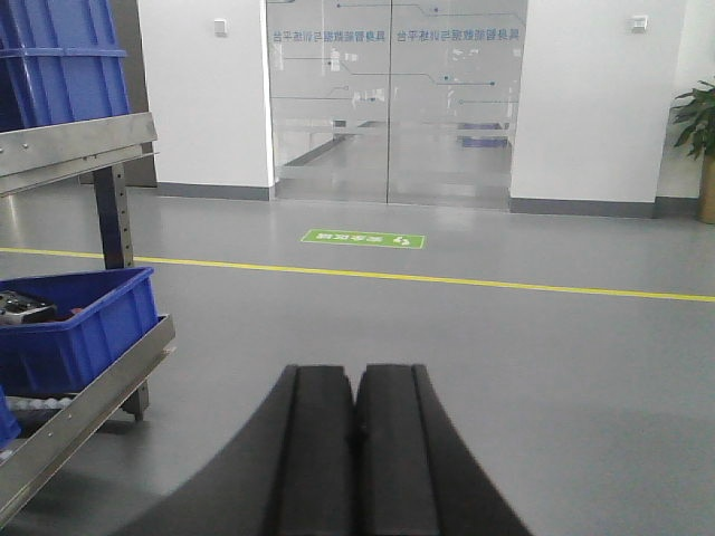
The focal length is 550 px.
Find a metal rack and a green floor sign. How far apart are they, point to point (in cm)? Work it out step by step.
Metal rack: pixel (46, 155), depth ≈ 107.7 cm
Green floor sign: pixel (316, 235), depth ≈ 334.0 cm
Gap in the image plane ≈ 42.0 cm
Depth gap = 334.0 - 107.7 = 226.3 cm
Distance = √(gap in the image plane² + depth gap²) = √(42.0² + 226.3²) = 230.2 cm
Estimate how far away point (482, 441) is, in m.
1.528
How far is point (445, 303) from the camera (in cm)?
238.7
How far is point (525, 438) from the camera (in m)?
1.537
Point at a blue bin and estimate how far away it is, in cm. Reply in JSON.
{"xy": [48, 357], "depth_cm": 116.3}
